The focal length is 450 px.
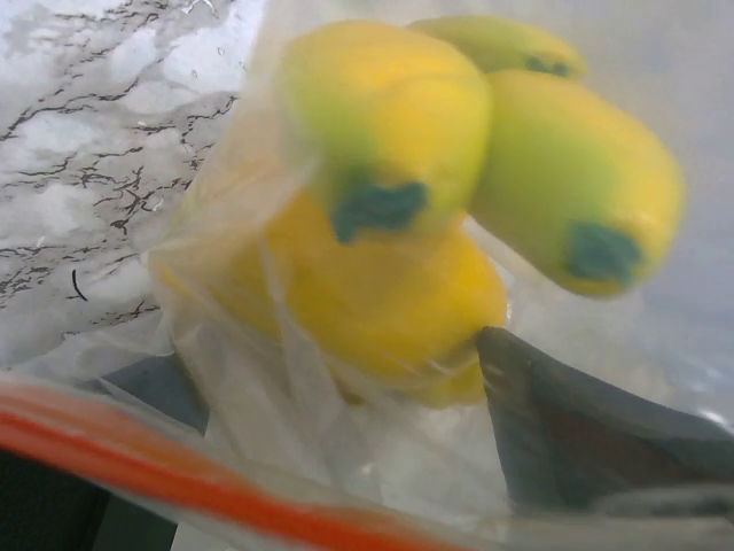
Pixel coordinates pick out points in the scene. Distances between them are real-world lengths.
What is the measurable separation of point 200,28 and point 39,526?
0.629 feet

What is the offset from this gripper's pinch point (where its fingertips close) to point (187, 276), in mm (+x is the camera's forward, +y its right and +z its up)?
(9, -58, 20)

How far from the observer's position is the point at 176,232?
17.0cm

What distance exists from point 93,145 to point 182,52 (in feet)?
0.187

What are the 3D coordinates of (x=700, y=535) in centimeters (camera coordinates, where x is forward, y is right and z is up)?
(5.7, 4.2, -3.2)

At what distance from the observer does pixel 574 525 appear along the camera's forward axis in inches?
3.29

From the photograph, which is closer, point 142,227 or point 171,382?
point 171,382

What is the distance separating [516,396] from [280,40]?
19.7 cm

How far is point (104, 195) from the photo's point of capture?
6.21 inches

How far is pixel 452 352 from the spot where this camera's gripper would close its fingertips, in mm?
34

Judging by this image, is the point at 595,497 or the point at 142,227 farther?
the point at 142,227

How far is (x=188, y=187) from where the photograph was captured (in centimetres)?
17.8

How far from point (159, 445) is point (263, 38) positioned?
187 millimetres

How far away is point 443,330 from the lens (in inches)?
5.50

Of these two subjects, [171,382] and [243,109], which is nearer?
[171,382]

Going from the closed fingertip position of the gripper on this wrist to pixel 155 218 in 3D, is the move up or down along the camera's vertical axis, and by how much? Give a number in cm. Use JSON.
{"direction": "up", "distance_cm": 4.2}

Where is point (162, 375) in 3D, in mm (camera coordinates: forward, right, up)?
(106, -49, -22)

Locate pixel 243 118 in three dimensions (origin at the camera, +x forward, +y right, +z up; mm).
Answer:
(196, -56, 71)

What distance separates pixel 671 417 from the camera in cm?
7.3

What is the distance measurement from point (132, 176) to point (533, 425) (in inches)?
6.20

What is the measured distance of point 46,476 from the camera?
0.223ft

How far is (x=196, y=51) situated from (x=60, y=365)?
13.5 centimetres

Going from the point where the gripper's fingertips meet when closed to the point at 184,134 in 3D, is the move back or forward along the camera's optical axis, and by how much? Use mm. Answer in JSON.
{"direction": "forward", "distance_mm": 31}

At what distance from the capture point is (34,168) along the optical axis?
14.6 cm

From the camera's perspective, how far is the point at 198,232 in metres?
0.166

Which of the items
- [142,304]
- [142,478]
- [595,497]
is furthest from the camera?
[142,304]

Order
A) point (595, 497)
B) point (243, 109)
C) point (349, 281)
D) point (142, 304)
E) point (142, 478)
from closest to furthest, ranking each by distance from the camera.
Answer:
point (595, 497) < point (142, 478) < point (349, 281) < point (142, 304) < point (243, 109)
